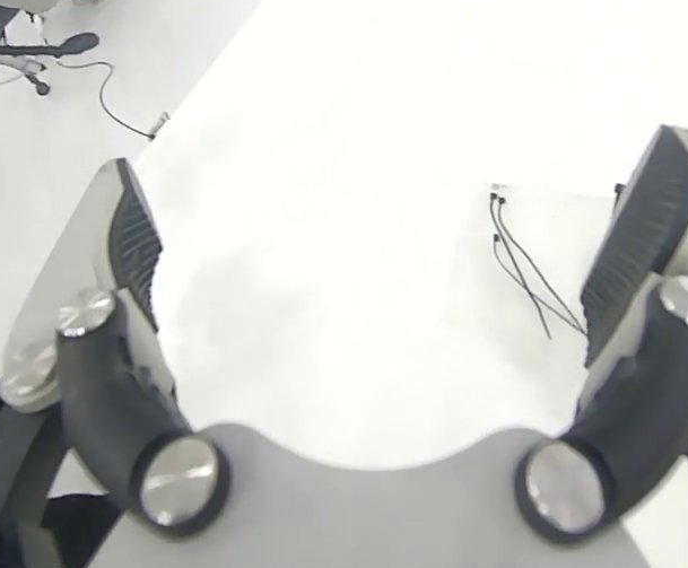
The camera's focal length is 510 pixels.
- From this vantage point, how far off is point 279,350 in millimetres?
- 454 millimetres
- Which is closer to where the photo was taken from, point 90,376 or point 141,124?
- Point 90,376
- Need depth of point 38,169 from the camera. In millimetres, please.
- 2233 millimetres
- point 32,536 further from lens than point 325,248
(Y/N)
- N
